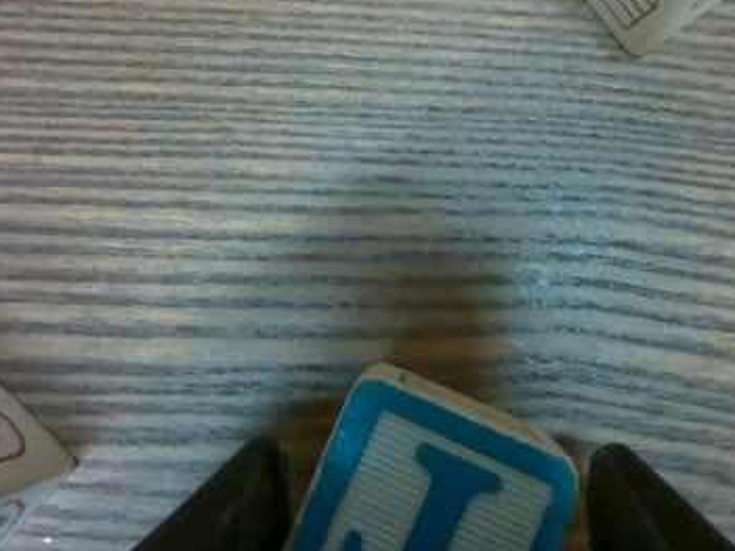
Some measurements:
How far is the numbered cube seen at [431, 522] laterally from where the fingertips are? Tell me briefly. 0.3 cm left, roughly.
